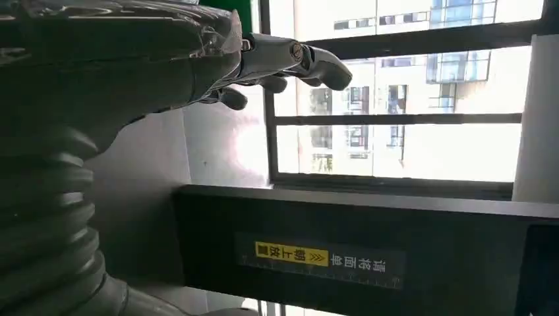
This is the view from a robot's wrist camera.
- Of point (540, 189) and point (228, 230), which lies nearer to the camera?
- point (228, 230)
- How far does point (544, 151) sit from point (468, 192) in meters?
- 0.45 m
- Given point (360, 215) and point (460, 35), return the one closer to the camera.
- point (360, 215)
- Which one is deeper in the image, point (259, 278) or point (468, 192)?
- point (468, 192)
